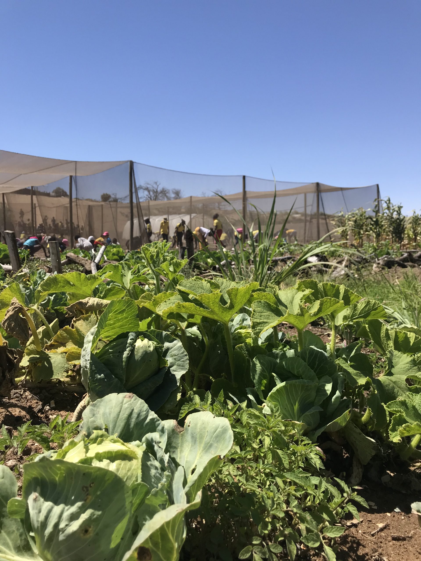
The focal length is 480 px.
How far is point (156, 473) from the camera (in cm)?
159.9
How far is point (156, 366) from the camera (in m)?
1.942
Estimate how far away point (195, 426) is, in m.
1.705
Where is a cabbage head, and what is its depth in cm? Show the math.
Position in the image: (141, 363)
Opposite edges: (131, 389), (150, 341)
Apparent span = √((150 − 131)² + (389 − 341)²) = 52 px
Actual span ≈ 20.8 cm
Distance = focal length × actual span ÷ apparent span = 480 × 20.8 ÷ 52 = 192.0 cm
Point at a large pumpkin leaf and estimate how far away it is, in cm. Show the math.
Position in the image: (68, 286)
Opposite edges: (36, 289), (101, 281)
Apparent span = √((101 − 36)² + (289 − 281)²) = 65 px
Actual span ≈ 30.9 cm
Distance = focal length × actual span ÷ apparent span = 480 × 30.9 ÷ 65 = 228.2 cm
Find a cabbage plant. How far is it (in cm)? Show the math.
Position in the image: (132, 363)
Opposite edges: (81, 354), (186, 371)
Apparent span = √((186 − 81)² + (371 − 354)²) = 106 px
Actual span ≈ 42.7 cm
Distance = focal length × actual span ÷ apparent span = 480 × 42.7 ÷ 106 = 193.4 cm
